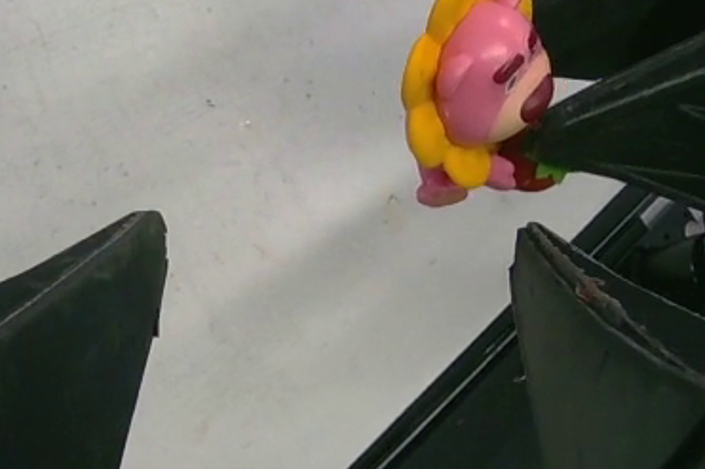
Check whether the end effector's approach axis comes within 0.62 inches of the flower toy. No.
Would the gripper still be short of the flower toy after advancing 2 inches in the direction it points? No.
